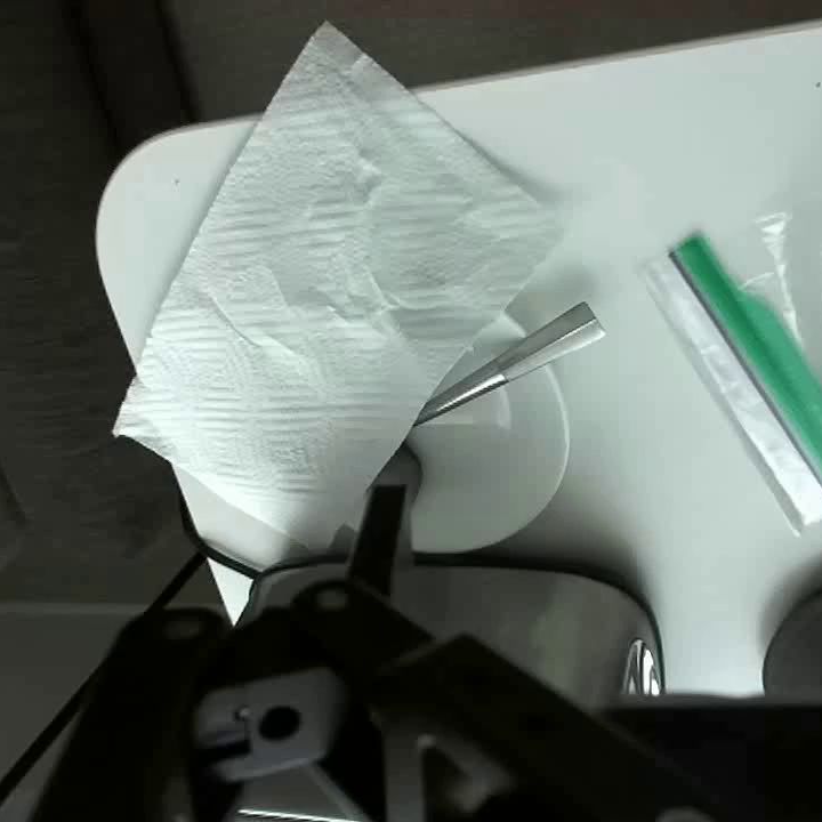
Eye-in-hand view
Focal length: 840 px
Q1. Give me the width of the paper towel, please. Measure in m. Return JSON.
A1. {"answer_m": 0.159}

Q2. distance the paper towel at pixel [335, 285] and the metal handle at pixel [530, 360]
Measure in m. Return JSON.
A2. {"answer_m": 0.109}

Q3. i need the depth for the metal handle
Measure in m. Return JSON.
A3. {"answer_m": 0.429}

